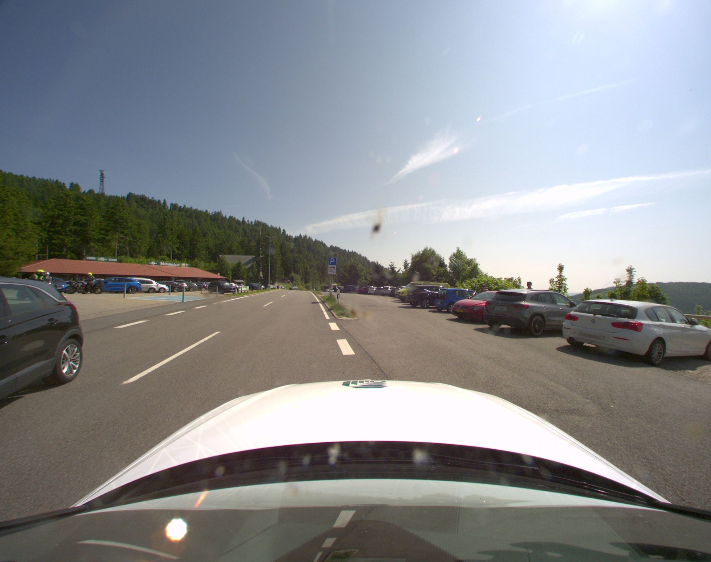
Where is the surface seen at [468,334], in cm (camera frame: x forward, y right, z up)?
(846, 345, -173)

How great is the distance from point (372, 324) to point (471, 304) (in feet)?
16.2

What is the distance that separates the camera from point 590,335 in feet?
21.9

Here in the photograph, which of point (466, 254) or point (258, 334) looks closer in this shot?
point (258, 334)

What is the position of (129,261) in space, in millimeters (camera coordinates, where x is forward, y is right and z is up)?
(73061, -63528, 4746)

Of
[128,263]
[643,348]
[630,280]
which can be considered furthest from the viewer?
[128,263]

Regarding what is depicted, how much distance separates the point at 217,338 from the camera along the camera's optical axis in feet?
23.6

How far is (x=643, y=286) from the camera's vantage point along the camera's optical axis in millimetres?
14721

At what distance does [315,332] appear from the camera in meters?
8.09

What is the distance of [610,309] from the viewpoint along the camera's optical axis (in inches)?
298

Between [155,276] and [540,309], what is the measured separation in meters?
79.0

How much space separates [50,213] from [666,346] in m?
124

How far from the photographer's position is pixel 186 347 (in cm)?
627

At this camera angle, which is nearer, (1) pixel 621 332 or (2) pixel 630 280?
(1) pixel 621 332

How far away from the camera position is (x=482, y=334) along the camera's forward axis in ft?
28.5

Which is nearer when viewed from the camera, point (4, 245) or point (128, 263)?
point (4, 245)

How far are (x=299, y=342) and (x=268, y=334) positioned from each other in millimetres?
1552

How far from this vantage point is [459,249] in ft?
146

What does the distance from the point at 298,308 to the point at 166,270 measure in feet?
242

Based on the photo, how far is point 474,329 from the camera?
9.52 m

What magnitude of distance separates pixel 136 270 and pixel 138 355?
249 feet

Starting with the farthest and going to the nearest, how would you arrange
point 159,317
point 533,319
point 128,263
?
point 128,263 > point 159,317 > point 533,319

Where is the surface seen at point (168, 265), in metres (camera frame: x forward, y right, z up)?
(73.46, -52.93, 3.89)
